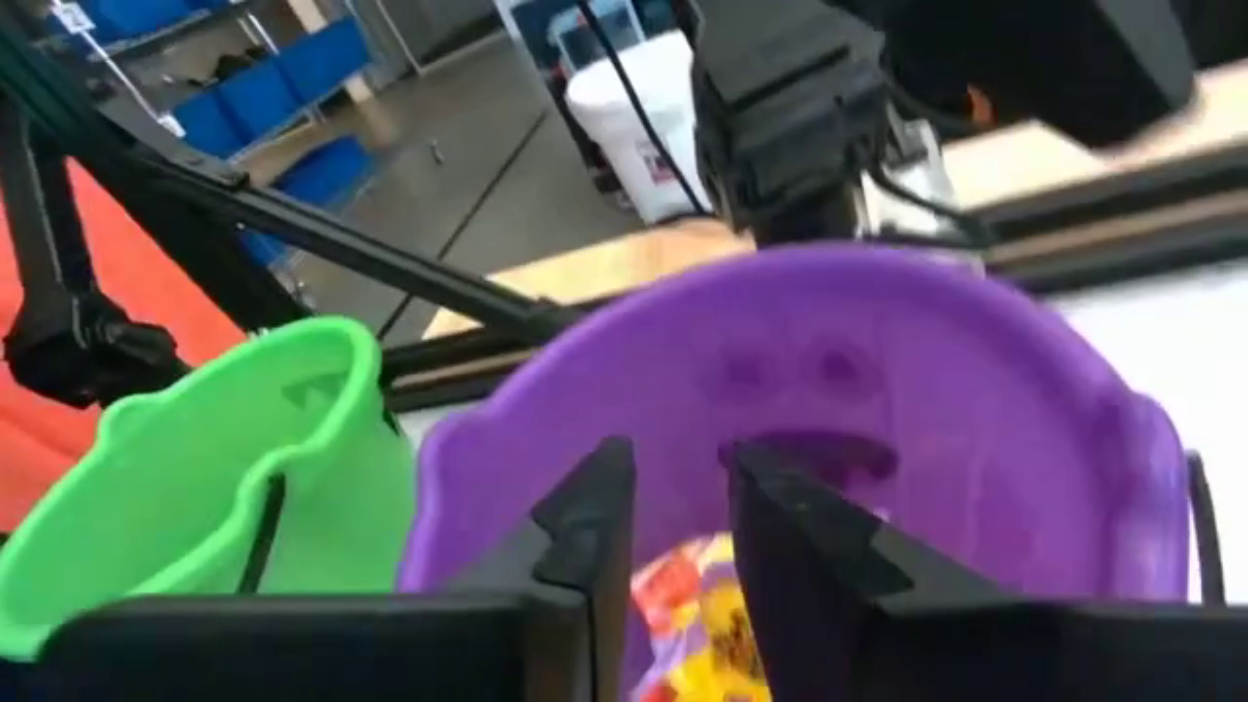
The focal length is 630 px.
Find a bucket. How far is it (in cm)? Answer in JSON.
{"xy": [141, 527], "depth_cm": 30.0}
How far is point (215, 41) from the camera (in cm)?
322.6
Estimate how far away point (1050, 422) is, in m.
0.132
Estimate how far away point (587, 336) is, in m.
0.203
